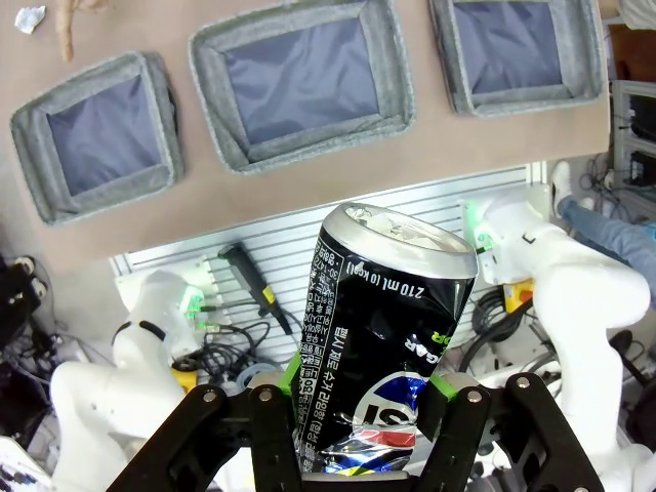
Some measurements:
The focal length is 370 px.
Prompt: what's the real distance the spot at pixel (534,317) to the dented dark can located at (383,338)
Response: 1.012 meters

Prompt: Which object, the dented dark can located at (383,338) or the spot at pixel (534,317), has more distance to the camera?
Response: The spot at pixel (534,317)

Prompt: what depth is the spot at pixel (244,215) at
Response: 0.614 meters

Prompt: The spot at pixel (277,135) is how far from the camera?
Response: 0.556 meters

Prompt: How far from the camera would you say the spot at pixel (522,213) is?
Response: 0.723 meters

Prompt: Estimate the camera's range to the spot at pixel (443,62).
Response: 0.522 meters

